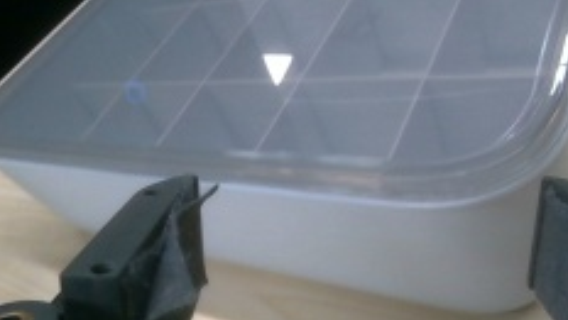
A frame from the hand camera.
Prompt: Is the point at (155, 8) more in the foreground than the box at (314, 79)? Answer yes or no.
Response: No

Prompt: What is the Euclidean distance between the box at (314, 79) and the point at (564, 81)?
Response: 0.111 m

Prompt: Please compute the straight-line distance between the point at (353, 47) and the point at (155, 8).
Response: 0.163 m

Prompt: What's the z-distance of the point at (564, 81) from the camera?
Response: 0.158 m

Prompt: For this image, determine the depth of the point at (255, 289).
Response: 0.261 m

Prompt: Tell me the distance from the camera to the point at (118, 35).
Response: 0.342 m

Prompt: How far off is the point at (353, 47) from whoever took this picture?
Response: 0.245 m

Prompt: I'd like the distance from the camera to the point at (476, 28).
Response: 0.219 m

